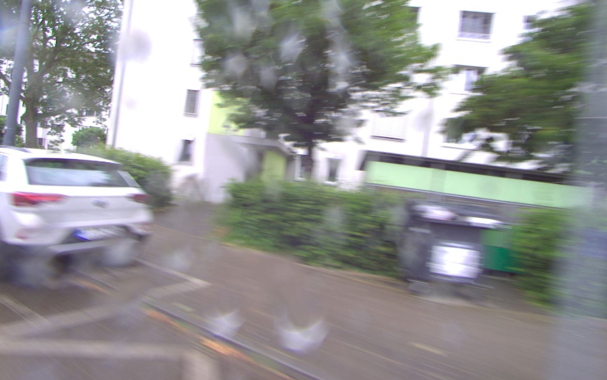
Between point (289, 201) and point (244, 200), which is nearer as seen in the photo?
point (289, 201)

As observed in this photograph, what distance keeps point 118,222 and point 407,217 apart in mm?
4358

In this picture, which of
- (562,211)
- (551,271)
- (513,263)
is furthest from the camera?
(513,263)

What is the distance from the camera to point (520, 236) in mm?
7270

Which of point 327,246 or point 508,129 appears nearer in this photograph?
point 327,246

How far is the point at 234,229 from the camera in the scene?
25.3 ft

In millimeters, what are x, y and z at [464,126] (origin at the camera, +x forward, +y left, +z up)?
(9358, -4460, 1688)

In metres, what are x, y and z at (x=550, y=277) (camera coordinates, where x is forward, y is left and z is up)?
(5.82, -4.29, -1.46)

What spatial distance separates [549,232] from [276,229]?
4.91 m

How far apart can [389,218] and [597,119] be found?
12.8 ft

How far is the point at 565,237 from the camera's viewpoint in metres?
5.38

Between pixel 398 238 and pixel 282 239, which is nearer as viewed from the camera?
pixel 398 238

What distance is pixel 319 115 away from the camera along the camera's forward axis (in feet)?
29.6

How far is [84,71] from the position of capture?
27.2 m

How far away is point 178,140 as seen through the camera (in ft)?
62.7

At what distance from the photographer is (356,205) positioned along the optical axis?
6.39 m

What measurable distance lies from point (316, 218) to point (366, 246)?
41.5 inches

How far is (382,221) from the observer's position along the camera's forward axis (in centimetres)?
626

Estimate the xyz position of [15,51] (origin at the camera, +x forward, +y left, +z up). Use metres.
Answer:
(18.44, 15.04, 6.94)

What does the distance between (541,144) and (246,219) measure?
22.8 feet

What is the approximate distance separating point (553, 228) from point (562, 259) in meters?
0.50

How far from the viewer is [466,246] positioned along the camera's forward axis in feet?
16.8

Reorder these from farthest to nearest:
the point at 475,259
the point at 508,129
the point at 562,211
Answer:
the point at 508,129 → the point at 562,211 → the point at 475,259
